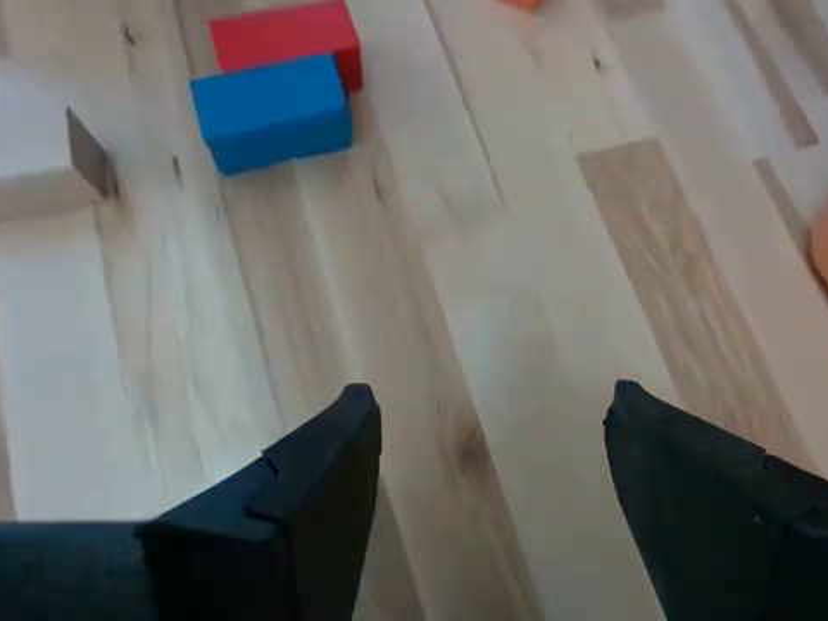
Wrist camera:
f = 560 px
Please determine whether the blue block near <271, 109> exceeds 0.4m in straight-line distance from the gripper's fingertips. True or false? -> False.
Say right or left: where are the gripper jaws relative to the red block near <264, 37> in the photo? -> right
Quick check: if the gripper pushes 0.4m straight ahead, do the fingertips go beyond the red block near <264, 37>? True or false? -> True.
